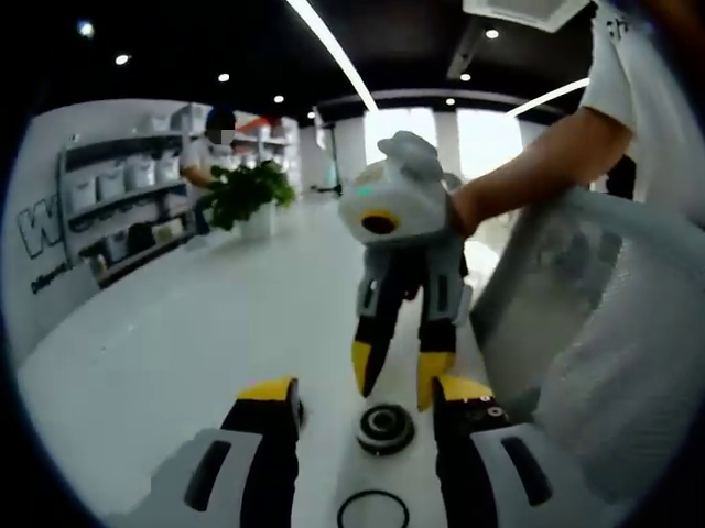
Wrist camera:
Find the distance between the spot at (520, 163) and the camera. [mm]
Around 190 millimetres
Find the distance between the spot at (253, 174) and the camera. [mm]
Around 675 millimetres
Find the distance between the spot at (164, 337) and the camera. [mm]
Around 265 millimetres
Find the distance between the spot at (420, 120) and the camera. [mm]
Around 4226 millimetres
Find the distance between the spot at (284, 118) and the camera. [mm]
Around 3881 millimetres
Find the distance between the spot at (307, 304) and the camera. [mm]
Around 343 millimetres
